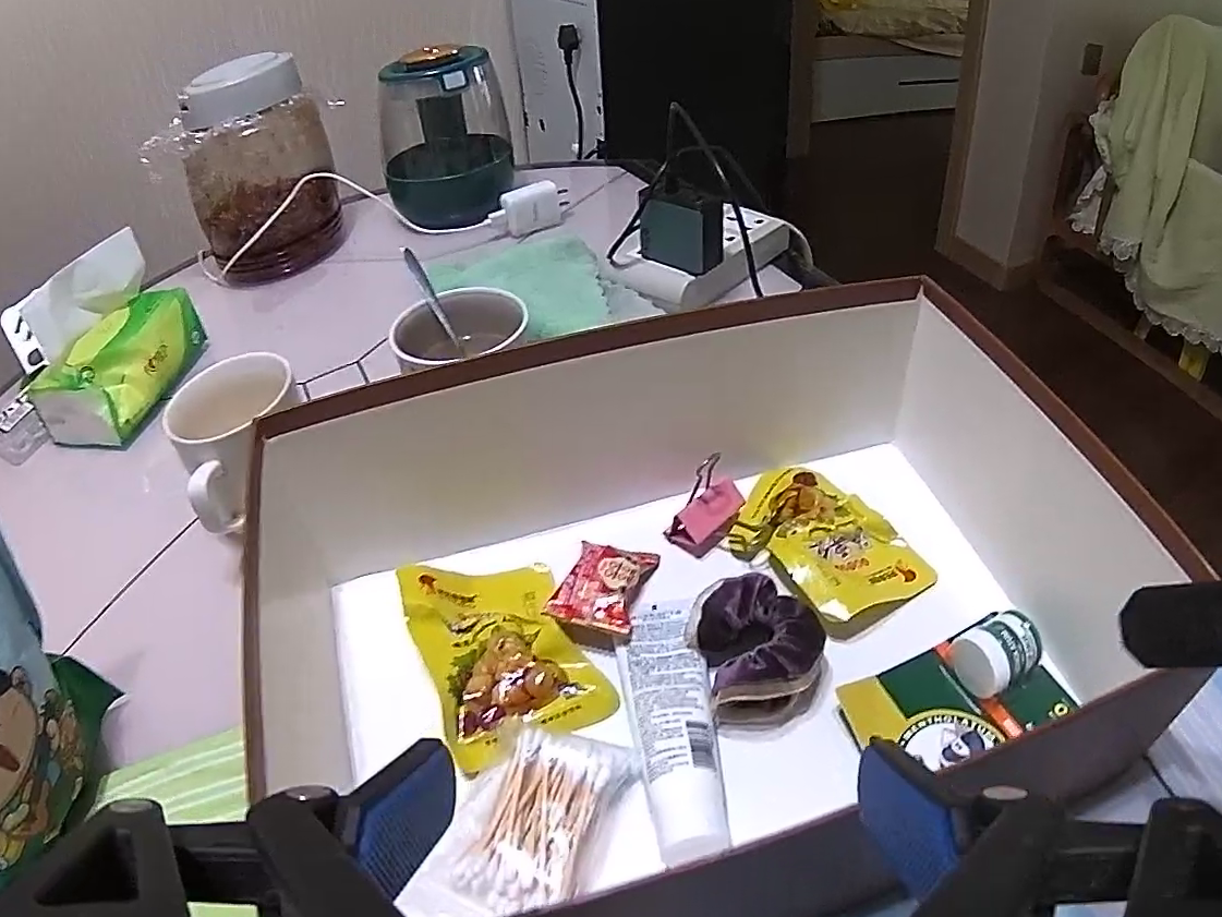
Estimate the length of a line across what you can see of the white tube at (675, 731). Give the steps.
Real size ≈ 3.3 cm
Edge pixels: (636, 740), (713, 724)
Size in pixels = sqrt((713 - 636)^2 + (740 - 724)^2) = 79 px
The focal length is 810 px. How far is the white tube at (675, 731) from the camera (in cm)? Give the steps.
Distance = focal length * real size / size in pixels = 810 * 3.3 / 79 = 33.8 cm
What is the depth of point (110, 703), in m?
0.36
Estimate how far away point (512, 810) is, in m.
0.31
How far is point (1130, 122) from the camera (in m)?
1.48
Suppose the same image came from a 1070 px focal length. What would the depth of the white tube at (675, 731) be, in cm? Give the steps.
Distance = focal length * real size / size in pixels = 1070 * 3.3 / 79 = 44.7 cm
